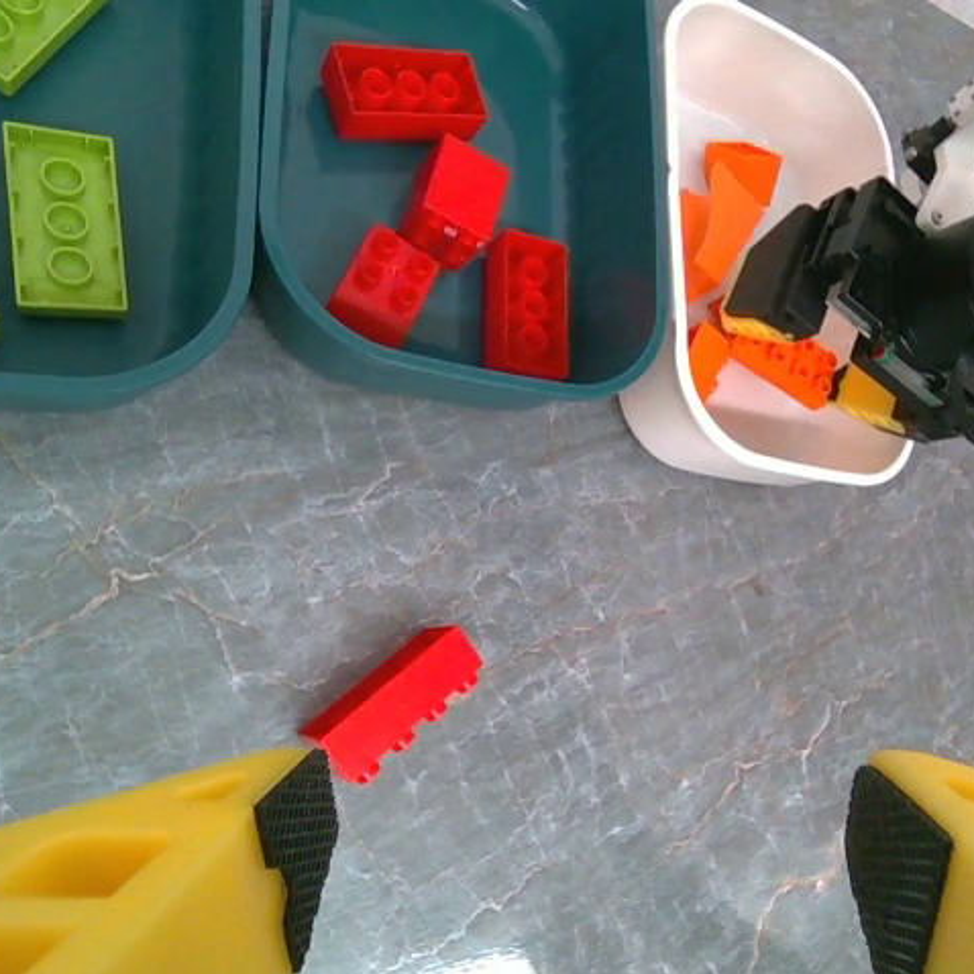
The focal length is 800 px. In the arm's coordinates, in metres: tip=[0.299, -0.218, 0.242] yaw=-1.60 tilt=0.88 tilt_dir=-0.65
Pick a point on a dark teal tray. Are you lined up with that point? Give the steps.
Dark teal tray: pixel (591, 123)
Where the gripper would land if lowered vertically: (221, 717)
Gap right in the picture ≈ 0.139 m
Gap up in the picture ≈ 0.278 m
Picture right, in the arm's axes = (cos(yaw), sin(yaw)) = (cos(-1.60), sin(-1.60)) = (-0.029, -1.000)
Picture up, in the arm's axes = (-sin(yaw), cos(yaw)) = (1.000, -0.029)
Move = gap right × picture right + gap up × picture up = 0.139 × (-0.029, -1.000) + 0.278 × (1.000, -0.029) = (0.274, -0.147) m
Target = tip + move = (0.299, -0.218) + (0.274, -0.147) = (0.573, -0.365) m
Distance to move = √(0.274² + (-0.147)²) = 0.311 m
Lined up (within 0.02 m)? 0.311 ≥ 0.02, so no
